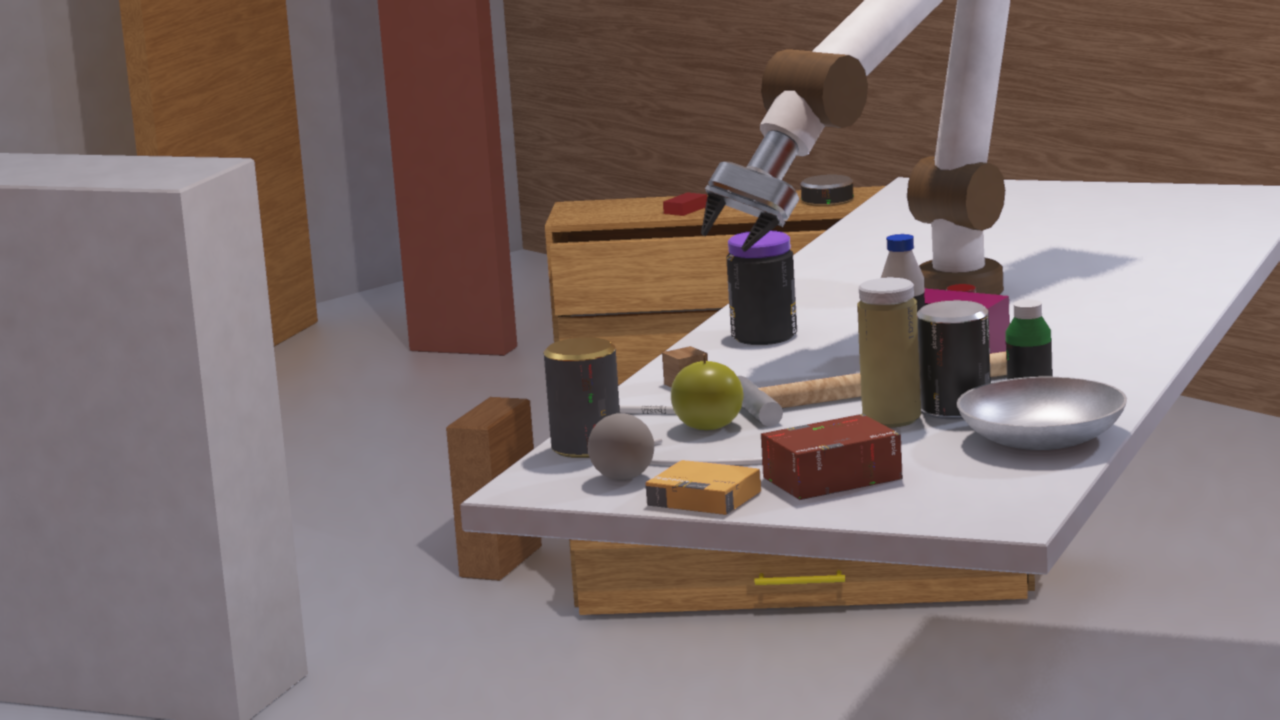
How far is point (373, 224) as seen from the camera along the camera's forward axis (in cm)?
702.0

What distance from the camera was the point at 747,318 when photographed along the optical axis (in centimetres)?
334.4

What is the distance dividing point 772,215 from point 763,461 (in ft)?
1.236

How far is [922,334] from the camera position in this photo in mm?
3025

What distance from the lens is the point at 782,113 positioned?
318.7 centimetres

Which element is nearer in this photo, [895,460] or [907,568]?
[895,460]

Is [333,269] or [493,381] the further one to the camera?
[333,269]

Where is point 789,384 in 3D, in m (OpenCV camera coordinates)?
(0.159, 0.026, 3.106)

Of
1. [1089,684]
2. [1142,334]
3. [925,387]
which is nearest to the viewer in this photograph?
[925,387]

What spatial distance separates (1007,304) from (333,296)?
12.908 feet

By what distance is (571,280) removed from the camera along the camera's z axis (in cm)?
463.4

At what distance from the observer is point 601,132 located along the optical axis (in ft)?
22.929

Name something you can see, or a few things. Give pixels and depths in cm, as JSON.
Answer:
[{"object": "ball", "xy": [621, 446], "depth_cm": 287.5}, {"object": "jar", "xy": [889, 351], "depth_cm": 299.2}]

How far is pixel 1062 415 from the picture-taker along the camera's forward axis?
2994 millimetres

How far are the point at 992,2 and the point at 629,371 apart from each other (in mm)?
1405

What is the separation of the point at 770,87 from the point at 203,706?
5.639ft

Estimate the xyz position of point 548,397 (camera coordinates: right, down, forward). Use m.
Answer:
(-0.094, 0.038, 2.994)

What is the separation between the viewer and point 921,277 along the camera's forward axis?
317.1 cm
